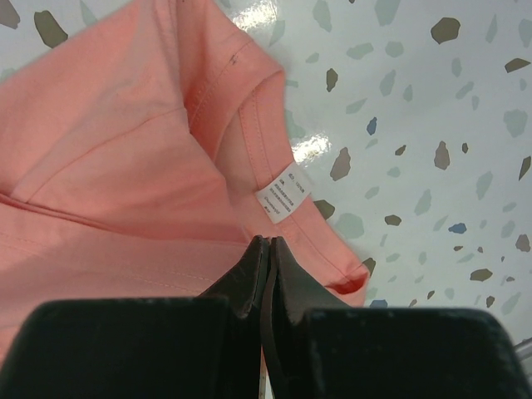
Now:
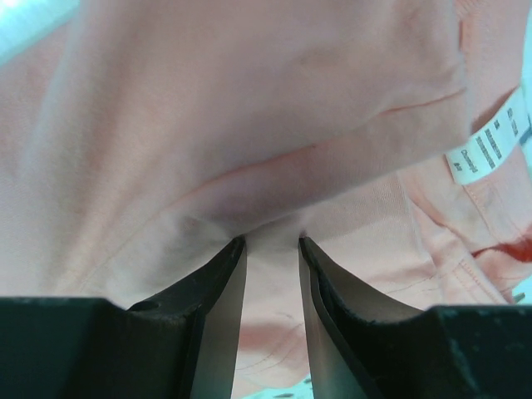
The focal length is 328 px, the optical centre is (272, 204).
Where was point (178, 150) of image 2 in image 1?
out of view
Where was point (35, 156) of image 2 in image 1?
out of view
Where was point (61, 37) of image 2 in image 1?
out of view
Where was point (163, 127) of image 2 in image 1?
out of view
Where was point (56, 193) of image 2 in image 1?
out of view
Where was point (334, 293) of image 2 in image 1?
on the gripper
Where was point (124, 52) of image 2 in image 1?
out of view
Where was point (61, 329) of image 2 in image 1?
on the gripper
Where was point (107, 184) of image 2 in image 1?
out of view
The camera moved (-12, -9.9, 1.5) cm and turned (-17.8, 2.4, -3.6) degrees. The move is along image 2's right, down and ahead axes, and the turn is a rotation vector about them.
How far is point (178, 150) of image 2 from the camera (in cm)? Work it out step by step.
Match in image 1: out of view, so can't triangulate
Depth by eye ≈ 11.8 cm
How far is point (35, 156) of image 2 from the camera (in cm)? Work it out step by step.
Match in image 1: out of view, so can't triangulate
Depth by eye ≈ 10.9 cm
